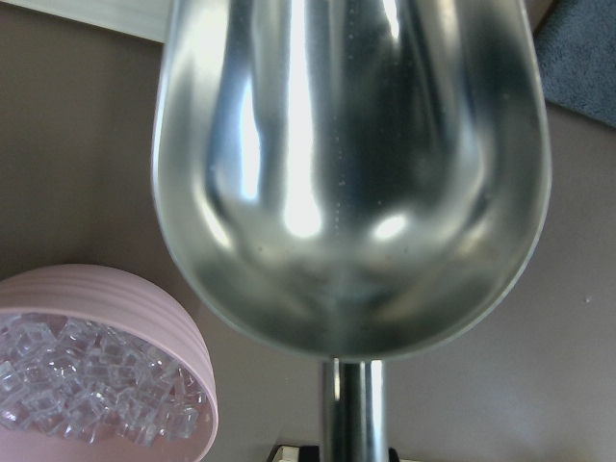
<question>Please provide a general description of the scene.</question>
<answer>A shiny metal scoop extends down the centre of the view above a brownish-grey surface. At the lower left is a pink, rounded container holding many clear, cube-like pieces. A dark bluish-grey textured item is partly visible at the upper right.</answer>
<question>Where along the depth axis is the surface at (x=212, y=218), counting from the camera (centimeters)?</question>
<answer>It's about 15.7 cm away.</answer>
<question>Identify the one closer to the camera: the surface at (x=308, y=178) or the surface at (x=539, y=47).</question>
<answer>I'd say the surface at (x=308, y=178).</answer>
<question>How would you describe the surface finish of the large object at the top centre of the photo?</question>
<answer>Smooth, shiny and metallic</answer>
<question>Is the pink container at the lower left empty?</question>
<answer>No, the pink container is not empty.</answer>
<question>Let me know the depth of the surface at (x=523, y=54). [centimeters]</question>
<answer>Somewhere near 18.5 cm.</answer>
